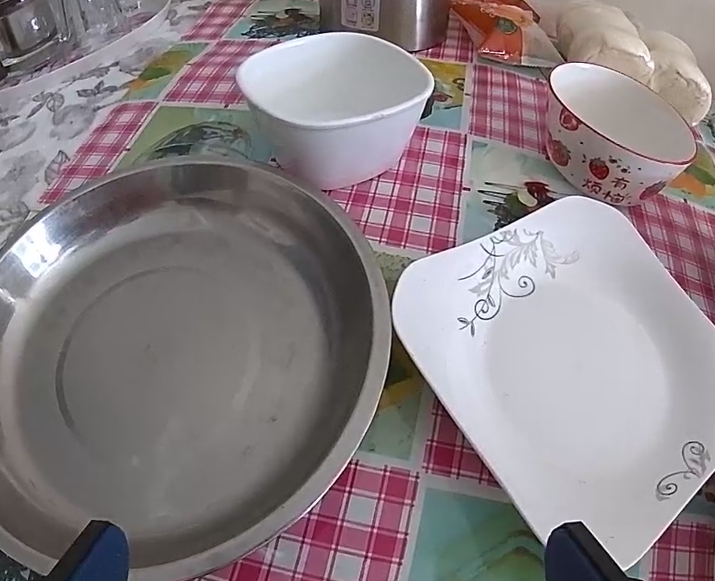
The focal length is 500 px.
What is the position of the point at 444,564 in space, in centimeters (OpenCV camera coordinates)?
(3.8, 11.3, 18.2)

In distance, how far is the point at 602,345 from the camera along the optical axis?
0.243 meters

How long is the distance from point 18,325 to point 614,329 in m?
0.341

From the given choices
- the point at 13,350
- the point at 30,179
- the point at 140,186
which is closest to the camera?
the point at 13,350

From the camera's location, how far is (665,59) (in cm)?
35.6

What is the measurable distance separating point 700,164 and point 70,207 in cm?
49.9

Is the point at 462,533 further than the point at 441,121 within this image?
No

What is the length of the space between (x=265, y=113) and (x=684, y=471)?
286 millimetres

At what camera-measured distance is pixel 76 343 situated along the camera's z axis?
241 millimetres

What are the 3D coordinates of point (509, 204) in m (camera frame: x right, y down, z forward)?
(0.099, -0.058, 0.311)

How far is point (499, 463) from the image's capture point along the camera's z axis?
18.9 centimetres

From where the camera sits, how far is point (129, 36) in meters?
0.451

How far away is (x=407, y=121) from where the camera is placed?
0.277 metres

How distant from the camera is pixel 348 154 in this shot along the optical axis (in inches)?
11.07

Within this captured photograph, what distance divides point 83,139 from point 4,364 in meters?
0.215

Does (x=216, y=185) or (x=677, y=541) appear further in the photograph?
(x=216, y=185)

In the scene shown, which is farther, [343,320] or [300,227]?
[300,227]

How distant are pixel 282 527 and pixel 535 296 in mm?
179

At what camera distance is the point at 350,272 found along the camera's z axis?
24.0 centimetres

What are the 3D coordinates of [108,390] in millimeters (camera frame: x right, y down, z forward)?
(-127, 47, 225)

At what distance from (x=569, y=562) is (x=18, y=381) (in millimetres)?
274

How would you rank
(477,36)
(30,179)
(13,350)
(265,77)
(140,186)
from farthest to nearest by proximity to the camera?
(477,36)
(30,179)
(265,77)
(140,186)
(13,350)

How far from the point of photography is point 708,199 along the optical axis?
0.338 meters
